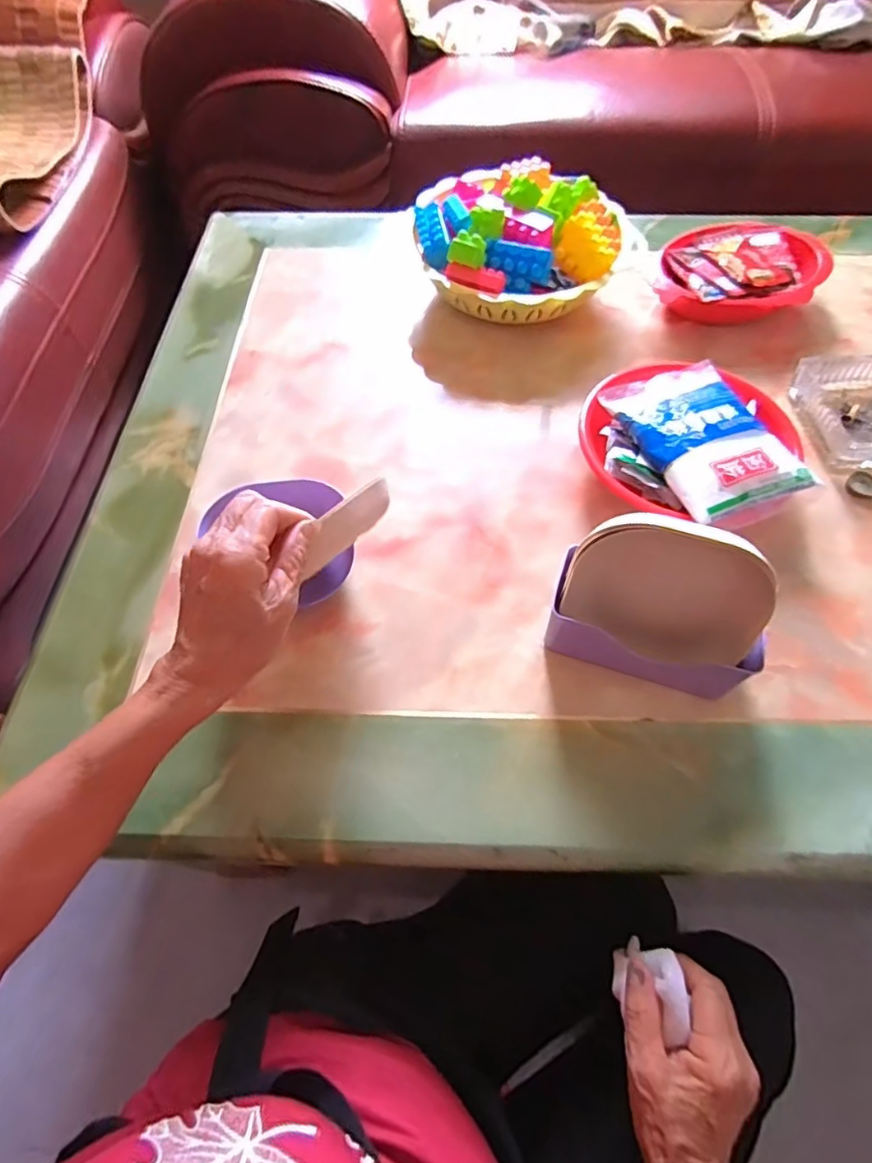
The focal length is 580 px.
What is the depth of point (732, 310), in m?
0.63
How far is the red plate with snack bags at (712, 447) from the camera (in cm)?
52.7
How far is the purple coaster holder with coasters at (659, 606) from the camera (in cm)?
41.4
